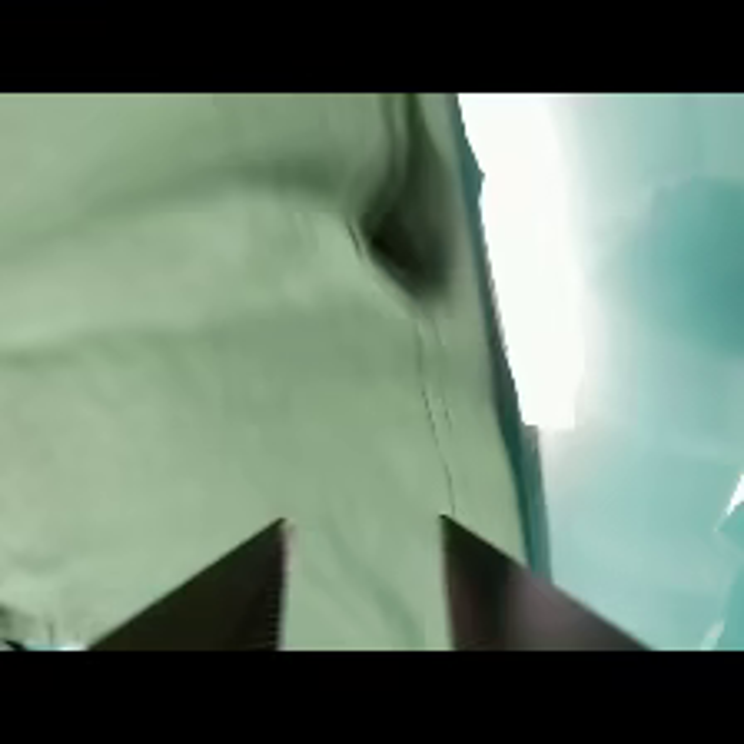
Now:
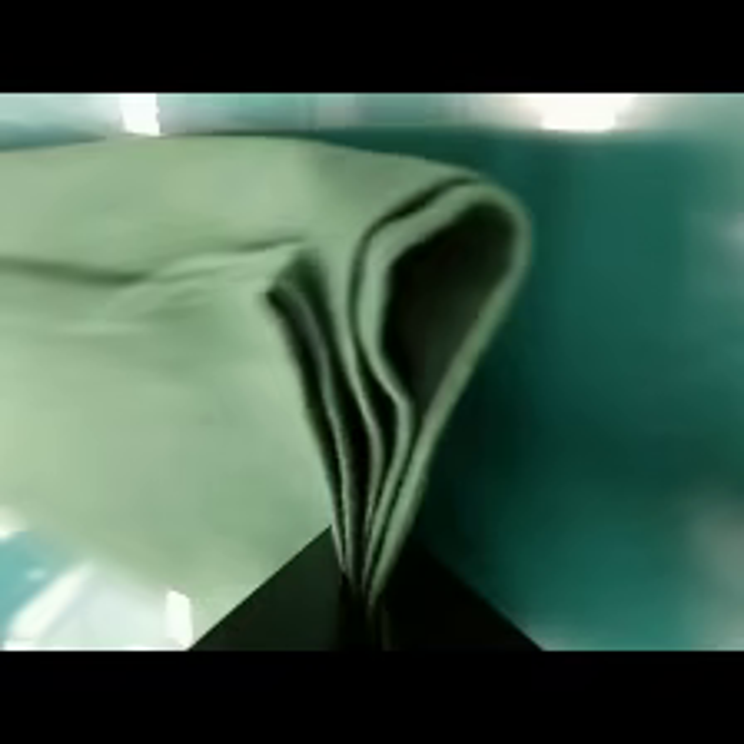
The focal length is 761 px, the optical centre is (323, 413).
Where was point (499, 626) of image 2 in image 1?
on the gripper
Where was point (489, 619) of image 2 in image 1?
on the gripper
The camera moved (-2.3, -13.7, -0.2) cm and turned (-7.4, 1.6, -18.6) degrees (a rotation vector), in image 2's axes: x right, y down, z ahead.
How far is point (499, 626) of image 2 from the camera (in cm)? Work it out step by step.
Match in image 1: it moves with the camera, so can't triangulate
Depth ≈ 11.3 cm
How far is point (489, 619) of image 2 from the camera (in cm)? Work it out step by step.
Match in image 1: it moves with the camera, so can't triangulate
Depth ≈ 11.4 cm
